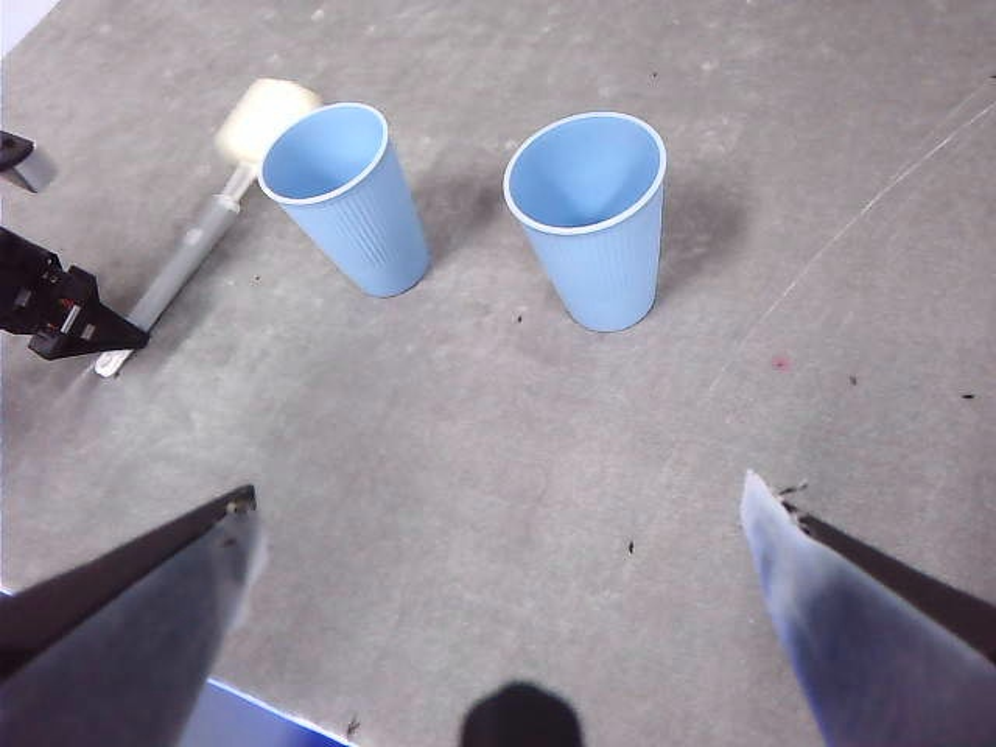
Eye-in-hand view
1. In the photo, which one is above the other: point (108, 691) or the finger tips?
In the photo, the finger tips are above point (108, 691).
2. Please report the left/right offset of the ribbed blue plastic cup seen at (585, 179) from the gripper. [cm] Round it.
Something like 4 centimeters right.
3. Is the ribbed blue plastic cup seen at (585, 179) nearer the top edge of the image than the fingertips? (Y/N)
Y.
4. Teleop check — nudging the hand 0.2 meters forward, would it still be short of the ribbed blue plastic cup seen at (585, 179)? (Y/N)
Y
